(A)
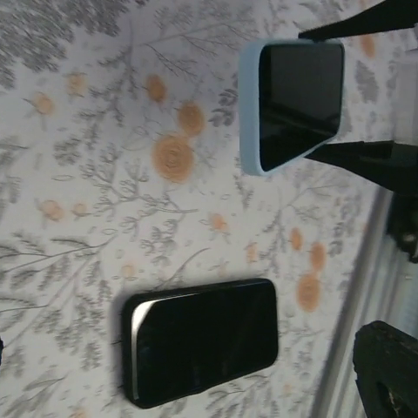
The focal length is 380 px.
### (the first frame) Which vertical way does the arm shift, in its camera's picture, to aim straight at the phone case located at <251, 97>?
up

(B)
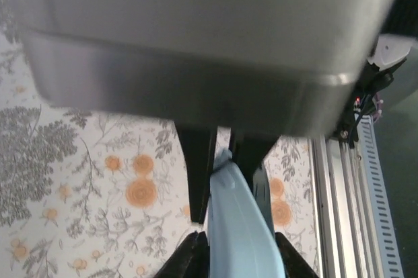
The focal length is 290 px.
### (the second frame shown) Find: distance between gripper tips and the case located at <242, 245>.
2.3 cm

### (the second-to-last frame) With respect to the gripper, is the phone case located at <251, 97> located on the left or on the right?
right

